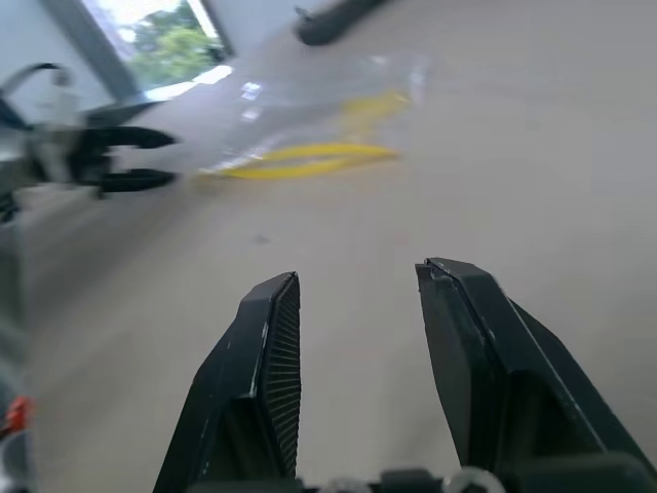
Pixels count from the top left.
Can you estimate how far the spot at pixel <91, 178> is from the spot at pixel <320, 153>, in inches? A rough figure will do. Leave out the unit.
10
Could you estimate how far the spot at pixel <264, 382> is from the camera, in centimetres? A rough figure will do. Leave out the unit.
6
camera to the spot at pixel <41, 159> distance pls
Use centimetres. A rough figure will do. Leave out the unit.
39
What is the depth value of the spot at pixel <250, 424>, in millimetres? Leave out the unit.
62
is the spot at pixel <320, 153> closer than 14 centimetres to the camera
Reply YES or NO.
NO
